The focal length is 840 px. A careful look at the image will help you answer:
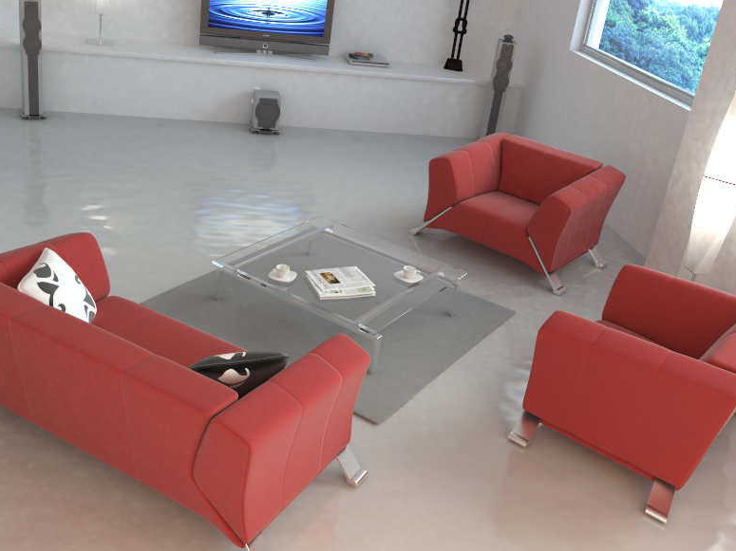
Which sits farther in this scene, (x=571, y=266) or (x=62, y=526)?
(x=571, y=266)

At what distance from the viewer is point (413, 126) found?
9.03 meters

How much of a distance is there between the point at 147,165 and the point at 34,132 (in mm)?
1264

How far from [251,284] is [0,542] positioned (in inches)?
83.1

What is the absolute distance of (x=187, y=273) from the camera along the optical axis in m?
5.44

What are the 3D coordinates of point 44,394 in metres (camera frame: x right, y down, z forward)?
(-1.33, 0.49, 3.44)

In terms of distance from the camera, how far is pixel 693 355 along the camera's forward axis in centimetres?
455

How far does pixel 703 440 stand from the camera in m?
3.77

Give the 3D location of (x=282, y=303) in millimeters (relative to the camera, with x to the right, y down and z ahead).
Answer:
(-532, 176, 5224)

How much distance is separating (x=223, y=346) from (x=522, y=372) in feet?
6.06

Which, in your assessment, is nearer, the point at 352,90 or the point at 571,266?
the point at 571,266

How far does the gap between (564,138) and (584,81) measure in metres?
0.61

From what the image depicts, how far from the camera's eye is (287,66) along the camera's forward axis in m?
8.40

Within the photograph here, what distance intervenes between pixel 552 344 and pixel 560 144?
4518 millimetres

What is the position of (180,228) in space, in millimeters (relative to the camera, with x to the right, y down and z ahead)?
(-1361, -345, 6063)

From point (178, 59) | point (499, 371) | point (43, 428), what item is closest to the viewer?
point (43, 428)

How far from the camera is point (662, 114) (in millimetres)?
6547

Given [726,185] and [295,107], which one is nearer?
[726,185]

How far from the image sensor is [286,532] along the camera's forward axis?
138 inches

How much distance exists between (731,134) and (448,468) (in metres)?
2.72

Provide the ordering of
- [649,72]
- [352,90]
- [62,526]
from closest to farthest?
[62,526] < [649,72] < [352,90]

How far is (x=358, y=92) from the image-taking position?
873cm

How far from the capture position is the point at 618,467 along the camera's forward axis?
4.23m
